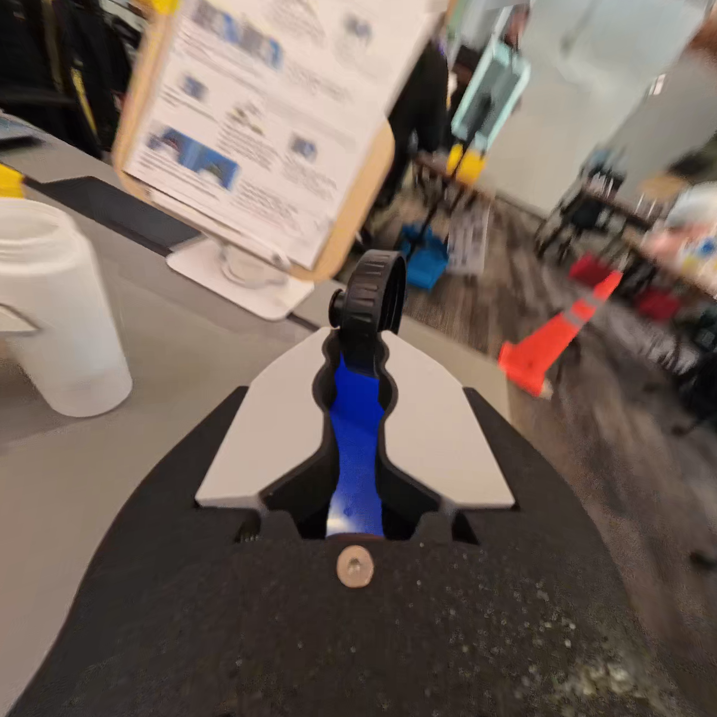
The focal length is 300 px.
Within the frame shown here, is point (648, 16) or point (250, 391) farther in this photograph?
point (648, 16)

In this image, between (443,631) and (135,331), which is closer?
(443,631)

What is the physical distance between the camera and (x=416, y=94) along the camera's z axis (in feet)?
4.336

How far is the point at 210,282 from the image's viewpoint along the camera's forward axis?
0.516m

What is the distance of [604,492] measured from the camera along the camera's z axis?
1.439m

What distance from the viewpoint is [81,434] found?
308 millimetres

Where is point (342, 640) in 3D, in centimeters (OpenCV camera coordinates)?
(-0.2, 3.9, 4.2)

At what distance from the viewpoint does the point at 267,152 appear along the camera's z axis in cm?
39.4

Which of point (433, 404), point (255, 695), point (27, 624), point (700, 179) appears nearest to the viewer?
point (255, 695)

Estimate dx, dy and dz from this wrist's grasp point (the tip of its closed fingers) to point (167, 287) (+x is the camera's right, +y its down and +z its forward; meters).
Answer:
(-0.305, -0.103, 0.337)

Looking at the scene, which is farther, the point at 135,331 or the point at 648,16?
the point at 648,16

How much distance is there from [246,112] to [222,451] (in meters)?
0.475

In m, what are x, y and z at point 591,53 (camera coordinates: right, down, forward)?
(3.378, -4.411, 4.357)

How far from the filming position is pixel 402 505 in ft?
0.234

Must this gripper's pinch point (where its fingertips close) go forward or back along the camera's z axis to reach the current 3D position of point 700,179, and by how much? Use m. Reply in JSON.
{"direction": "forward", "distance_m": 2.630}

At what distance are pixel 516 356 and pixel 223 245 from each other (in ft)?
5.761

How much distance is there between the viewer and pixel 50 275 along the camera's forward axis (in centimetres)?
20.9

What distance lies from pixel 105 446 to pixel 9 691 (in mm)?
172

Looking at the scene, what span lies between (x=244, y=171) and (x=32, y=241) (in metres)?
0.274

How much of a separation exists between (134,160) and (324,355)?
0.491 metres

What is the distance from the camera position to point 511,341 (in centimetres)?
212.5

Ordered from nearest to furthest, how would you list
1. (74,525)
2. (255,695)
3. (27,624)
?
(255,695)
(27,624)
(74,525)

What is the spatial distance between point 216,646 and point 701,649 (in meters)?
1.903

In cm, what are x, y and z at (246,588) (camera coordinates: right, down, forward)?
(-1.7, 3.6, 4.6)

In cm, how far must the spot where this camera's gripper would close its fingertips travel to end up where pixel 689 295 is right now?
554.5

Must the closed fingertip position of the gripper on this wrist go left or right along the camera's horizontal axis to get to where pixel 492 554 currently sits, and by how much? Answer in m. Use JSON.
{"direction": "right", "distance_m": 0.023}

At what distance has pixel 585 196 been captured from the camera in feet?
11.368
